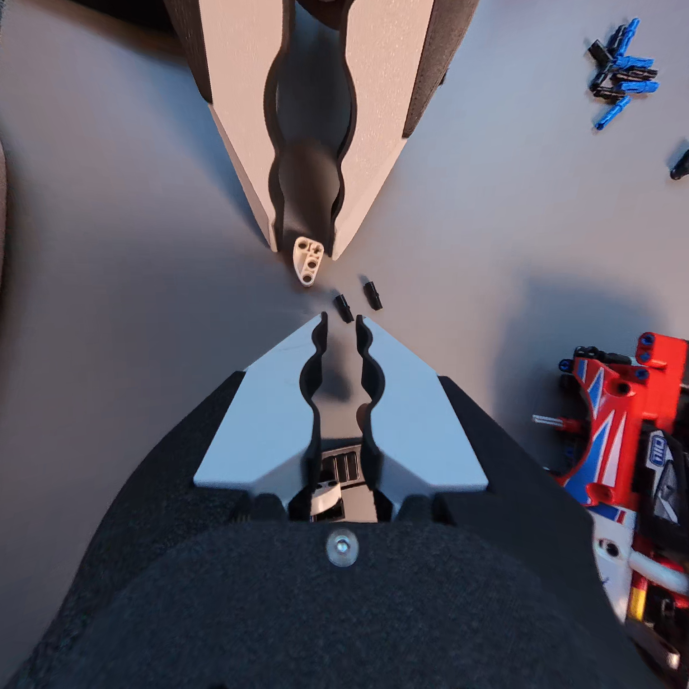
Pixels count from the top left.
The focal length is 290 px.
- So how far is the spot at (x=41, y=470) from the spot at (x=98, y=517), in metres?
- 0.037 m
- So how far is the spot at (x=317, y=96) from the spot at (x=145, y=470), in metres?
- 0.194 m
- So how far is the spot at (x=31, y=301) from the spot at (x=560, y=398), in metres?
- 0.297 m
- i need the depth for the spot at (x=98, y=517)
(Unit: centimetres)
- 15.0 cm
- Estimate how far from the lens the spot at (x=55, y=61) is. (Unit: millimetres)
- 147 mm
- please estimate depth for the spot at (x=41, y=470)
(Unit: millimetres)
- 147 mm
